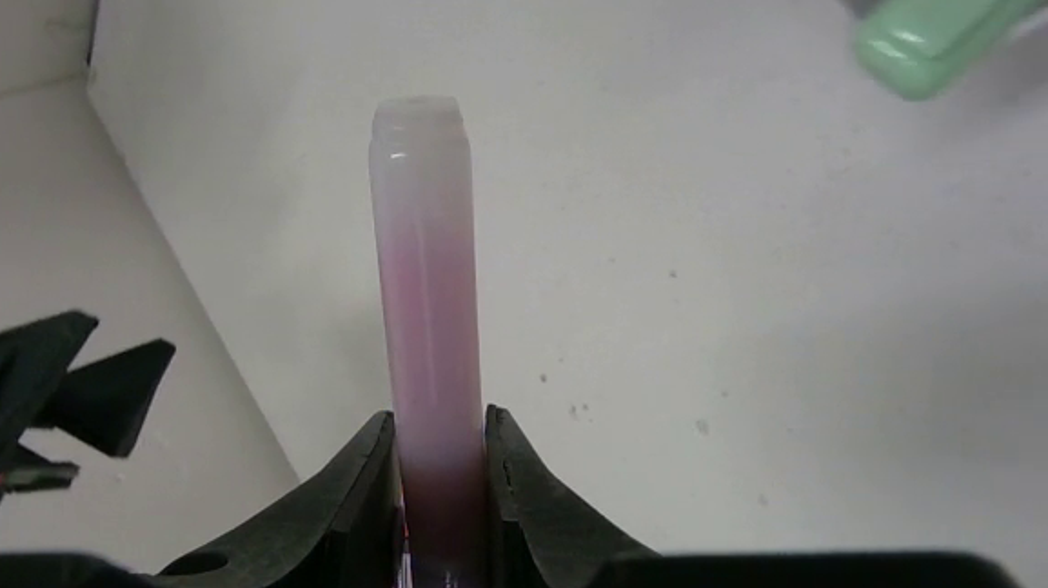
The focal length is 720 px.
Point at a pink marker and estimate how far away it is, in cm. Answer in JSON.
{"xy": [420, 153], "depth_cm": 9.8}
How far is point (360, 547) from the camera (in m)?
0.078
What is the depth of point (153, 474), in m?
0.831
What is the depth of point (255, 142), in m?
0.585
